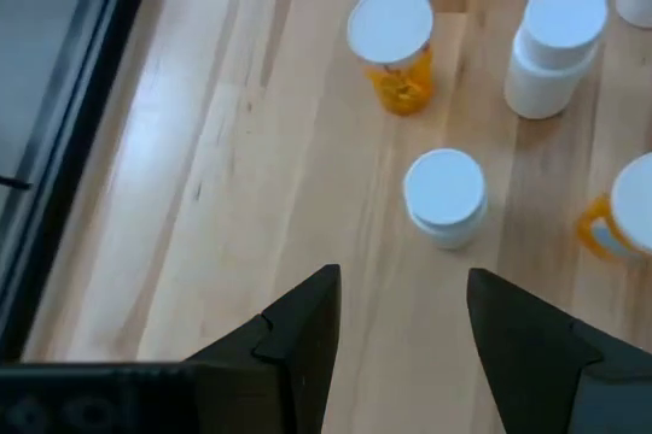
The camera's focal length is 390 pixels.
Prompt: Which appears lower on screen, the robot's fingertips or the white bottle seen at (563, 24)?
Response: The robot's fingertips are lower in the picture.

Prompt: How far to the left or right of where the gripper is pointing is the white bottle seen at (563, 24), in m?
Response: My estimate is 0.076 m right.

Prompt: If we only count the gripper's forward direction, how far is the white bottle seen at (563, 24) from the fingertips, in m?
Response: 0.101 m forward.

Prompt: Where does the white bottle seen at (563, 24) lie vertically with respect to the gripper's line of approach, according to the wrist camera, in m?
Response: Nudge it 0.079 m up.

